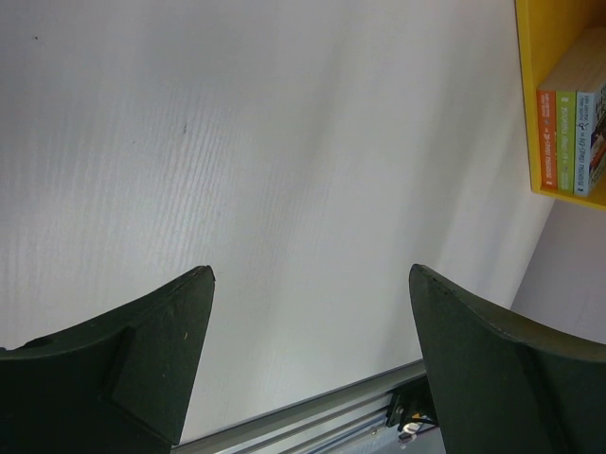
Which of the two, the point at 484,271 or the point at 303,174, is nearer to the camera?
the point at 303,174

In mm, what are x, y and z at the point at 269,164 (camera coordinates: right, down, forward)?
(-30, -49, 288)

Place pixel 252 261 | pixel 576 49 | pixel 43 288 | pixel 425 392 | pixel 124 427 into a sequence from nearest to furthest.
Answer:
pixel 124 427 < pixel 43 288 < pixel 252 261 < pixel 576 49 < pixel 425 392

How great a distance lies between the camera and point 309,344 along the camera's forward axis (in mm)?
397

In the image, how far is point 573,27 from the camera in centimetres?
48.5

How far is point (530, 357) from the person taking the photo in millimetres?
65

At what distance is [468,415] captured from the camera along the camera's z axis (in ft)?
0.300

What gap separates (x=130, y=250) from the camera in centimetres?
24.4

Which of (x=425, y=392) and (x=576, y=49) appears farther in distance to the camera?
(x=425, y=392)

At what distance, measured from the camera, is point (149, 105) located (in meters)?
0.221

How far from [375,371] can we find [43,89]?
0.478m

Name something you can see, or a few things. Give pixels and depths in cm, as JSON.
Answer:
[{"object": "orange book", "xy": [547, 137], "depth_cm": 53.2}, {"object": "blue book", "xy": [590, 131], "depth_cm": 48.0}]

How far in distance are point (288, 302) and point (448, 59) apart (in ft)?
0.965

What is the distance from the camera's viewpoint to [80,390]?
0.066 meters

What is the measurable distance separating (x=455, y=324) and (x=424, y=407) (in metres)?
0.595

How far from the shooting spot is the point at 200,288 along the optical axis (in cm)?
13.2

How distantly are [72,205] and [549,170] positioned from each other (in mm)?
638

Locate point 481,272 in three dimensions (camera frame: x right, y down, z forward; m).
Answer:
(0.291, 0.076, 0.617)
